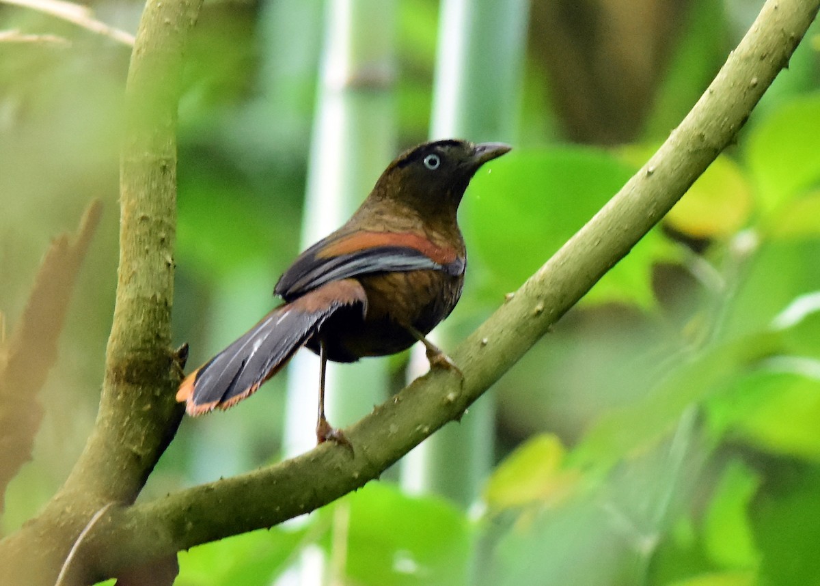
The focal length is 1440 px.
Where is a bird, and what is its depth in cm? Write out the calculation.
Position in the image: (361, 282)
Edges: (191, 414), (508, 147)
Span in pixels = √((508 - 191)² + (414 - 147)²) = 414 px
Real span ≈ 20.0 cm
Distance from the camera = focal length × real span / span in pixels = 1440 × 20.0 / 414 = 69.6 cm
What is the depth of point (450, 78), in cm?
84.1
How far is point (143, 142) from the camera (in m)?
0.57
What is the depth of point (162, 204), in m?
0.57
